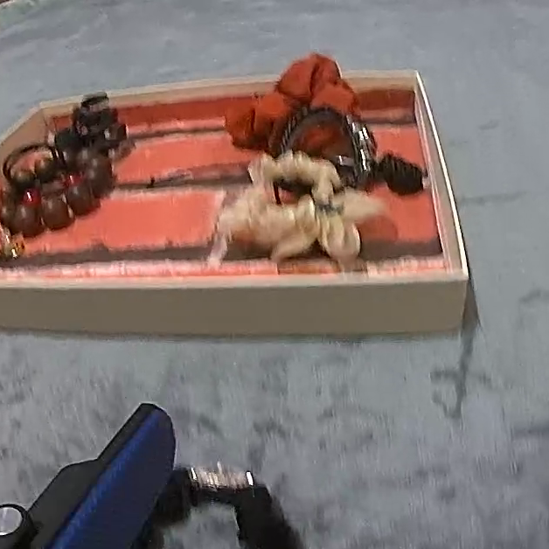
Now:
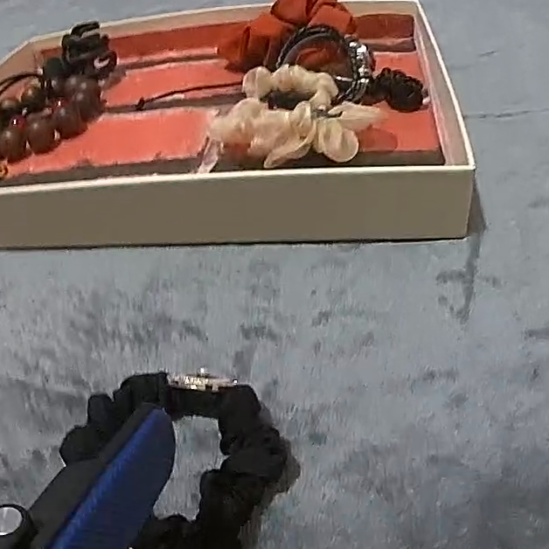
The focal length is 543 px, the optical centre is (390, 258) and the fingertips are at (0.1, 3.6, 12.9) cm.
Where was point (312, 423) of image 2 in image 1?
[318, 515]
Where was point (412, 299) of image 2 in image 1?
[408, 397]
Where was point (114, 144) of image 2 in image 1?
[126, 226]
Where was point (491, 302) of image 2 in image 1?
[481, 400]
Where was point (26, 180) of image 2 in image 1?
[43, 260]
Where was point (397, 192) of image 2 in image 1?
[395, 297]
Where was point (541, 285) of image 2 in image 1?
[528, 383]
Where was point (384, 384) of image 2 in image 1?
[382, 479]
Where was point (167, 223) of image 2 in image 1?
[181, 317]
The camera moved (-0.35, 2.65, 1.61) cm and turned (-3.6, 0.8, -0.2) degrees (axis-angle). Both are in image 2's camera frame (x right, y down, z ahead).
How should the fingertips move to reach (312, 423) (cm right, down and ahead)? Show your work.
In image 1: (318, 515)
Lens distortion: too large to triangulate
Estimated depth ≈ 15.7 cm
Right of the camera ≈ -2.3 cm
Down from the camera ≈ 5.0 cm
From the fingertips = (right, down, depth) - fingertips = (-2.3, 5.0, 15.7) - (0.1, 3.6, 12.9) = (-2.4, 1.4, 2.8) cm
Between the fingers? no
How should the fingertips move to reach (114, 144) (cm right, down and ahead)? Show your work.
In image 1: (126, 226)
Lens distortion: too large to triangulate
Estimated depth ≈ 28.0 cm
Right of the camera ≈ -16.0 cm
Down from the camera ≈ -6.6 cm
From the fingertips = (right, down, depth) - fingertips = (-16.0, -6.6, 28.0) - (0.1, 3.6, 12.9) = (-16.1, -10.2, 15.1) cm
Between the fingers? no
